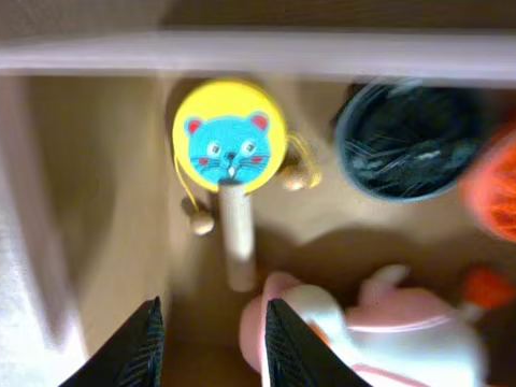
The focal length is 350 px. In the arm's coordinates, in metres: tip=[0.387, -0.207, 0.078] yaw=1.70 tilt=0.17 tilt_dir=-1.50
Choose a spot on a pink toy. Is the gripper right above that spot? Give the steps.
Pink toy: pixel (403, 338)
Where the gripper would land: (243, 198)
Gap right in the image ≈ 0.073 m
Gap up in the image ≈ -0.048 m
Image right, in the arm's axes = (cos(yaw), sin(yaw)) = (cos(1.70), sin(1.70)) = (-0.129, 0.992)
Image up, in the arm's axes = (-sin(yaw), cos(yaw)) = (-0.992, -0.129)
Move = gap right * image right + gap up * image up = 0.073 * (-0.129, 0.992) + (-0.048) * (-0.992, -0.129) = (0.038, 0.079) m
New position = tip + move = (0.387, -0.207) + (0.038, 0.079) = (0.425, -0.128) m
Length of the move = sqrt(0.038^2 + 0.079^2) = 0.088 m
Lined up (within 0.02 m)? 0.088 >= 0.02, so no
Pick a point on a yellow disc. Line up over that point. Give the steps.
Yellow disc: pixel (229, 124)
Where the gripper would land: (243, 198)
Gap right in the image ≈ -0.008 m
Gap up in the image ≈ 0.034 m
Image right, in the arm's axes = (cos(yaw), sin(yaw)) = (cos(1.70), sin(1.70)) = (-0.129, 0.992)
Image up, in the arm's axes = (-sin(yaw), cos(yaw)) = (-0.992, -0.129)
Move = gap right * image right + gap up * image up = -0.008 * (-0.129, 0.992) + 0.034 * (-0.992, -0.129) = (-0.033, -0.012) m
New position = tip + move = (0.387, -0.207) + (-0.033, -0.012) = (0.354, -0.219) m
Length of the move = sqrt((-0.033)^2 + (-0.012)^2) = 0.035 m
Lined up before the move (within 0.02 m)? 0.035 >= 0.02, so no
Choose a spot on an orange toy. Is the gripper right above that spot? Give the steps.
Orange toy: pixel (511, 183)
Where the gripper would land: (243, 198)
Gap right in the image ≈ 0.099 m
Gap up in the image ≈ 0.021 m
Image right, in the arm's axes = (cos(yaw), sin(yaw)) = (cos(1.70), sin(1.70)) = (-0.129, 0.992)
Image up, in the arm's axes = (-sin(yaw), cos(yaw)) = (-0.992, -0.129)
Move = gap right * image right + gap up * image up = 0.099 * (-0.129, 0.992) + 0.021 * (-0.992, -0.129) = (-0.034, 0.095) m
New position = tip + move = (0.387, -0.207) + (-0.034, 0.095) = (0.353, -0.112) m
Length of the move = sqrt((-0.034)^2 + 0.095^2) = 0.101 m
Lined up (within 0.02 m)? 0.101 >= 0.02, so no
